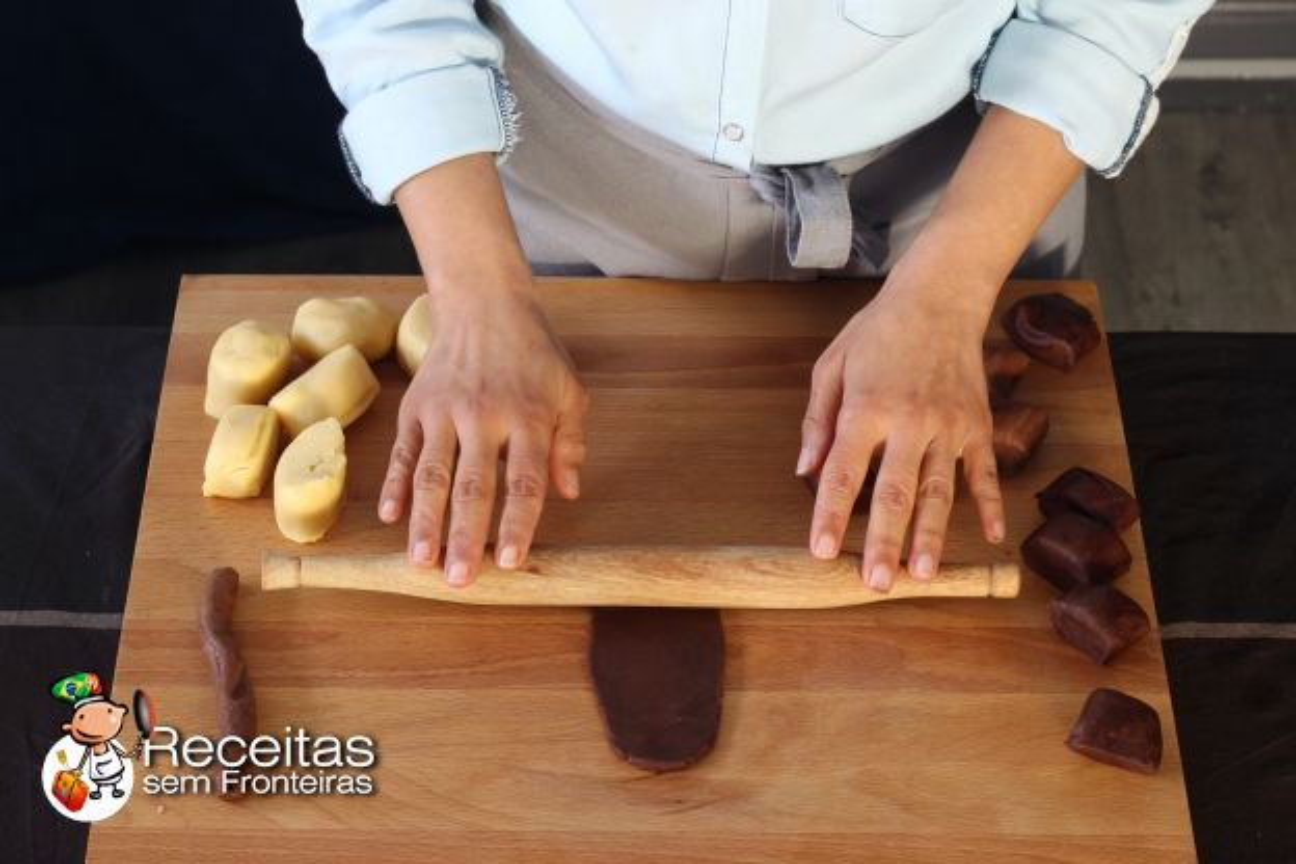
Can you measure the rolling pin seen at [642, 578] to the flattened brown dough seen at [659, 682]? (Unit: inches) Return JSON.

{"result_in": 2.2}

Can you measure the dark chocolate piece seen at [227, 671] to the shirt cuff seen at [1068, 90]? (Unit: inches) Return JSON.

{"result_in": 21.8}

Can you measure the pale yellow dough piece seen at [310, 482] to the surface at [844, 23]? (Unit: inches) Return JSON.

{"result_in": 15.1}

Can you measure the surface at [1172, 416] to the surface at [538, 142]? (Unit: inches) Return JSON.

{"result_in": 16.9}

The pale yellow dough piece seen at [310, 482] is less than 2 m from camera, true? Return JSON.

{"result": true}

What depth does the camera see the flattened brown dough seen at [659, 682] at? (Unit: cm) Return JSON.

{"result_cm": 124.9}

